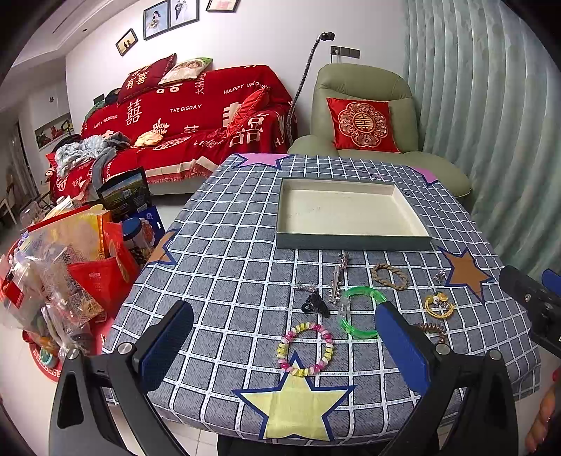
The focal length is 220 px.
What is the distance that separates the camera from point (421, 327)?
0.236 metres

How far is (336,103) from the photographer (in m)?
1.131

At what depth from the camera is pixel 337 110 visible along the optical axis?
1.128 meters

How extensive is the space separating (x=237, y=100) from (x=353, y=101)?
0.889 m

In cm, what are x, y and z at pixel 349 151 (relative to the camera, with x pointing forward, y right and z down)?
(111.1, 37.5, -50.2)

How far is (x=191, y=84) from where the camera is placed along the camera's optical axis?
4.468ft

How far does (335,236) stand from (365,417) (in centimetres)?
26.5

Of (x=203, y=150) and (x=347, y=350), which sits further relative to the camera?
(x=203, y=150)

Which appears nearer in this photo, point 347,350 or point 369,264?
point 347,350

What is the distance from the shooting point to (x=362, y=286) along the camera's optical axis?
0.966 feet

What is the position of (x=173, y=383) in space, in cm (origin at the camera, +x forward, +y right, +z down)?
(19.0, -12.9, 16.9)

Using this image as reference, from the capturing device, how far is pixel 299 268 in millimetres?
334

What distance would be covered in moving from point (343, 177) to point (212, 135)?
1.070 meters

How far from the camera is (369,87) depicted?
112.4cm

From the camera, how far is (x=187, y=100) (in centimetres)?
142.7

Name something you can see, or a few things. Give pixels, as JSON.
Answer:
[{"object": "pastel bracelet", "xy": [304, 350]}]

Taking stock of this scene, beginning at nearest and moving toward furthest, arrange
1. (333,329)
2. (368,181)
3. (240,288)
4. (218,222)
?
(333,329) < (240,288) < (218,222) < (368,181)

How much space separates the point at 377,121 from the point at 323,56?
0.897 meters
